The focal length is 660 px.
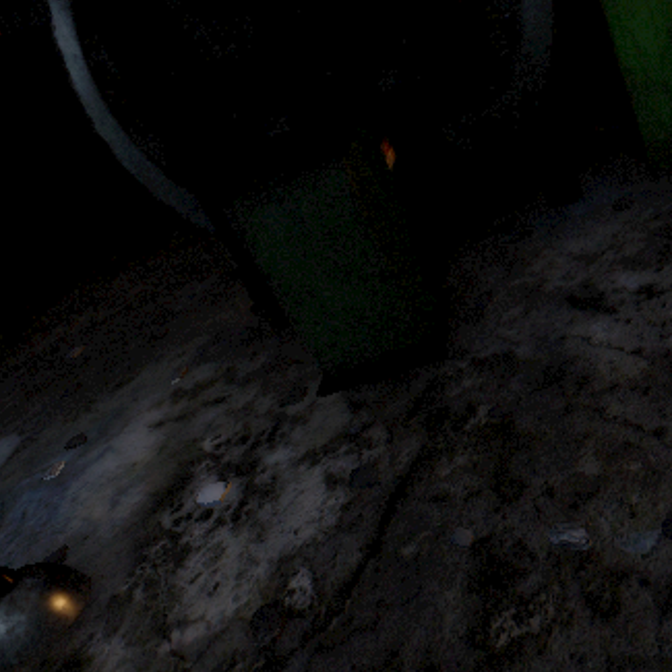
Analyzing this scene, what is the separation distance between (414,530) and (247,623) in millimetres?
805

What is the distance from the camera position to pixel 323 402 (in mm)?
4200

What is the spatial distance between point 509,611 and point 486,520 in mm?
431

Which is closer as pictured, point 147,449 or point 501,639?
point 501,639

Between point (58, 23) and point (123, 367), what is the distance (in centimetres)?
291

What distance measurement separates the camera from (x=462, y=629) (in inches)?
98.3

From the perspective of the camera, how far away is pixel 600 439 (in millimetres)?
2844

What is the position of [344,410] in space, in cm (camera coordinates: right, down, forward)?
(7, 42, 402)

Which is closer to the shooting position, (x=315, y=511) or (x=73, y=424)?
(x=315, y=511)

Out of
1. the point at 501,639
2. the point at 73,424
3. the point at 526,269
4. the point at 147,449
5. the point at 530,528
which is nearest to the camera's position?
the point at 501,639

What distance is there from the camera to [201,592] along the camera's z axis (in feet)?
11.1

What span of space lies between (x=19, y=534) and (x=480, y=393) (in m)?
3.11

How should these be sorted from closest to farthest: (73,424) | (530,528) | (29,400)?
(530,528), (73,424), (29,400)

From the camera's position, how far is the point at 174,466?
4.44m

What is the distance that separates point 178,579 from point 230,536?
295 millimetres

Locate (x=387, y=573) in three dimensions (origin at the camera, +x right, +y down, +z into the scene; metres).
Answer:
(0.24, 0.97, 2.88)

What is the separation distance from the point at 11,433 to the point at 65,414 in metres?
0.57

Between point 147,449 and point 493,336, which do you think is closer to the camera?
point 493,336

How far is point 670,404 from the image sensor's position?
279 cm

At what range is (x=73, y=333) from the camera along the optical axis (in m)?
7.91

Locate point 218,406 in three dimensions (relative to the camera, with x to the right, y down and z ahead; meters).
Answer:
(-0.78, 0.46, 4.82)

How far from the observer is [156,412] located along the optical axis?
522 centimetres

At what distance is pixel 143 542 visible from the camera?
155 inches
